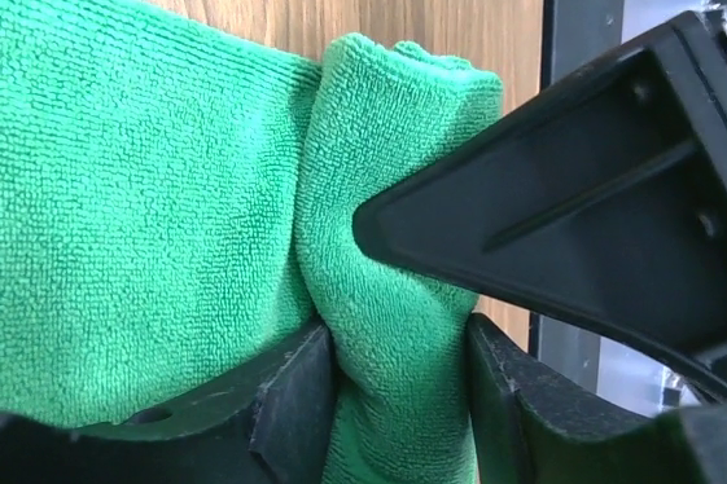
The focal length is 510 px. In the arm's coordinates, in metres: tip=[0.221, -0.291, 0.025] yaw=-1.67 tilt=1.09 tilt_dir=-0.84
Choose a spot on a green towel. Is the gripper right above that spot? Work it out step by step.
Green towel: pixel (176, 154)
Going straight down, the gripper lands at: (398, 321)
Error right in the picture: about -0.056 m
Error up in the picture: about 0.048 m
Picture right, in the arm's axes = (cos(yaw), sin(yaw)) = (cos(-1.67), sin(-1.67)) = (-0.099, -0.995)
Picture up, in the arm's axes = (-sin(yaw), cos(yaw)) = (0.995, -0.099)
Move = error right * picture right + error up * picture up = -0.056 * (-0.099, -0.995) + 0.048 * (0.995, -0.099) = (0.053, 0.051) m
New position = tip + move = (0.221, -0.291) + (0.053, 0.051) = (0.274, -0.240) m
Distance to move = sqrt(0.053^2 + 0.051^2) = 0.074 m
Lined up (within 0.02 m)? 0.074 >= 0.02, so no
